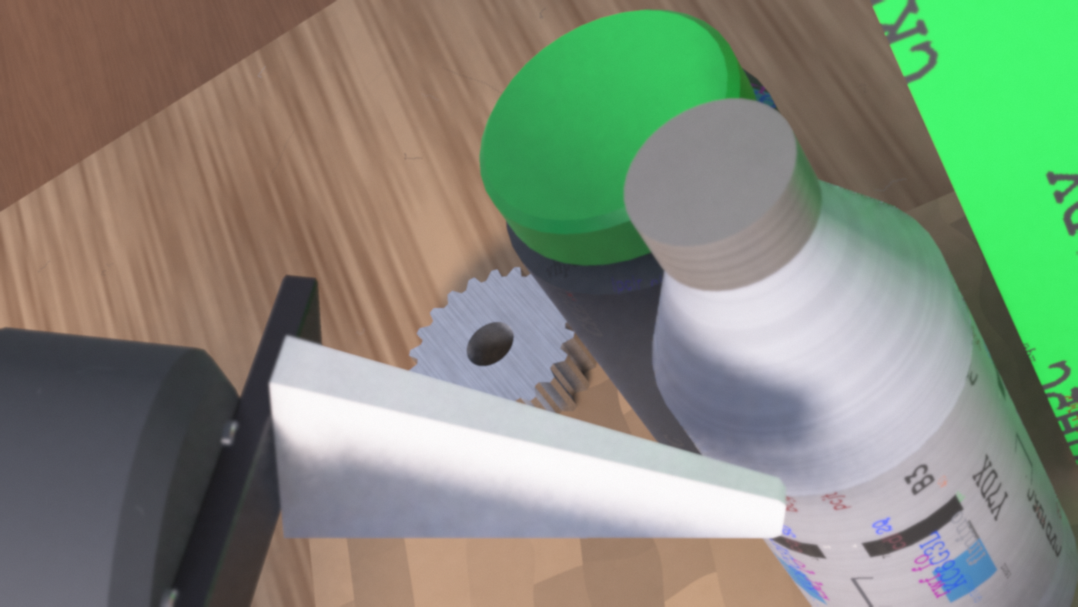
point (396, 520) distance to camera = 12 inches
depth diff the gear at pixel (510, 333) - the bottle at pixel (840, 374) = 7 inches
range to point (835, 293) = 13 inches
point (212, 229) camera distance = 23 inches
far object point (686, 89) vs point (833, 202) = point (686, 89)
